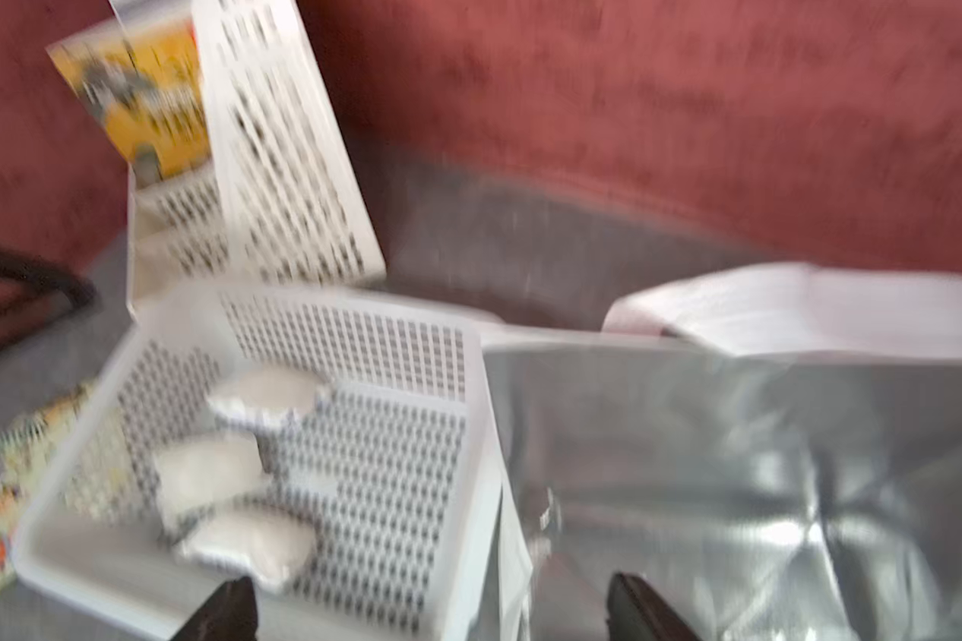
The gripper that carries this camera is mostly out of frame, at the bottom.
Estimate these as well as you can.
Input: Euclidean distance, fingertips → the white perforated basket near (x=390, y=468)?
Output: 387 millimetres
